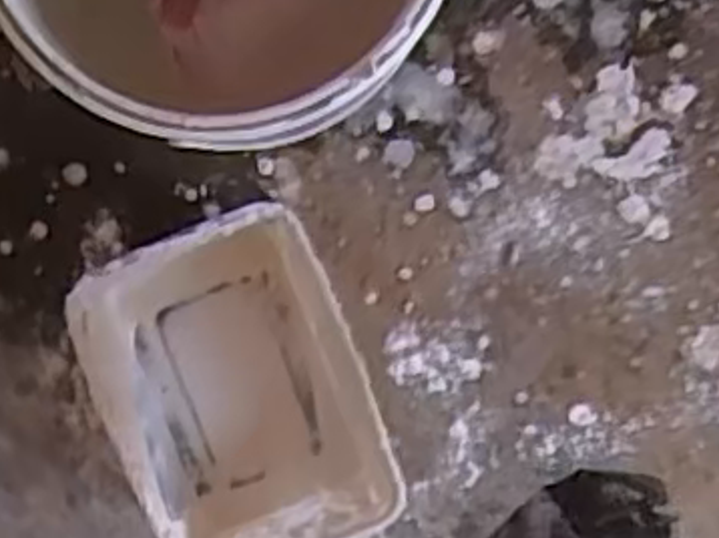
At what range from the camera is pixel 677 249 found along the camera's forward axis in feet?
2.175

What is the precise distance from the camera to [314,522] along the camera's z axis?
62.9 cm

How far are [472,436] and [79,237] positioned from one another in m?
0.231

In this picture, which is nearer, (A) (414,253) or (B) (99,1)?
(B) (99,1)

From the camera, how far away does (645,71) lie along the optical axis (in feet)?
2.149

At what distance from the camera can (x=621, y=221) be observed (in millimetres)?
661

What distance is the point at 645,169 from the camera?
0.659 metres

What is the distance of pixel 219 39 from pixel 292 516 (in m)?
0.245

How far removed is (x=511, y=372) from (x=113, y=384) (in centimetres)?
20.7

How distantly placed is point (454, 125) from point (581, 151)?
6.5cm

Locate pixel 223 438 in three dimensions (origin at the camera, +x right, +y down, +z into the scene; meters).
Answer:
(-0.071, 0.090, 0.654)

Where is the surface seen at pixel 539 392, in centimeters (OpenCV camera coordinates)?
(9.3, 6.5, 66.2)

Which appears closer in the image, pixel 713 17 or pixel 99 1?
pixel 99 1

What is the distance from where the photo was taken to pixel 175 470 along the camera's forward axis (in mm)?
638

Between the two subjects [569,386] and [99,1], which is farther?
[569,386]

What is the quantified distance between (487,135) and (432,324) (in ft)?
0.326

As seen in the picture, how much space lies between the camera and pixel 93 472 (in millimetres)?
653

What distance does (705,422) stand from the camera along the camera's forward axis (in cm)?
67.2

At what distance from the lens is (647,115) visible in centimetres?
65.7

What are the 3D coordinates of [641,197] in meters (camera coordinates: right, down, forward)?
(0.142, -0.035, 0.660)

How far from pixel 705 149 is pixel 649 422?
14.2 cm
